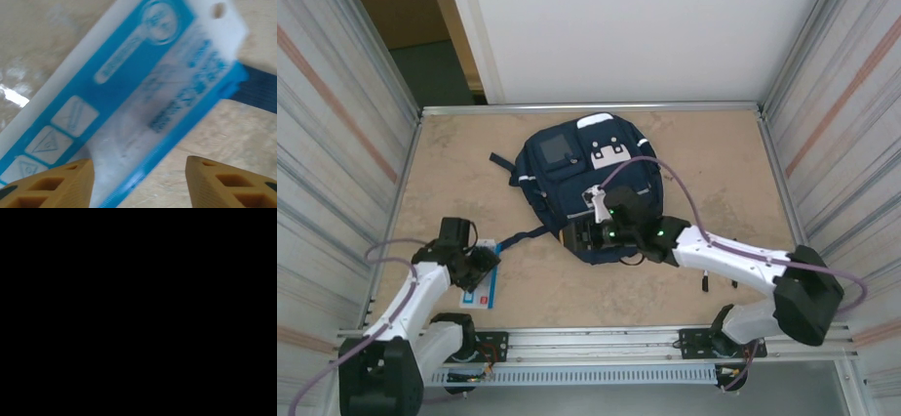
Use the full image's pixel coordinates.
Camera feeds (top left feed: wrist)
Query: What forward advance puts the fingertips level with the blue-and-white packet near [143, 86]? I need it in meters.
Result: Roughly 0.020 m.
